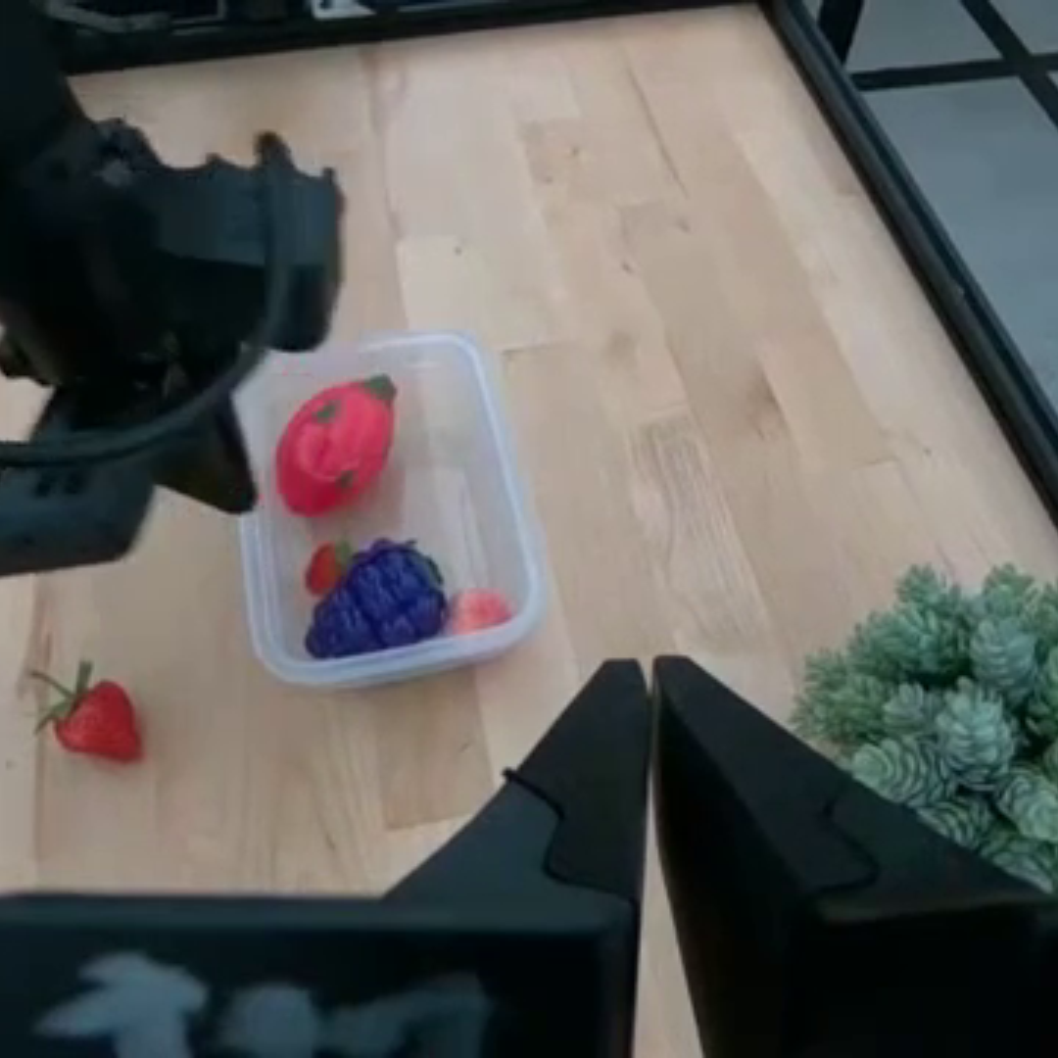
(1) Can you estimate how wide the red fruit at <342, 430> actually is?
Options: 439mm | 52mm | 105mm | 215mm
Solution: 52mm
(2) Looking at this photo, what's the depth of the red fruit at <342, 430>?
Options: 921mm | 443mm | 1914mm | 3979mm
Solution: 443mm
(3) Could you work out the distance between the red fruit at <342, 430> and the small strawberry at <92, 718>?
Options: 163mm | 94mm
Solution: 163mm
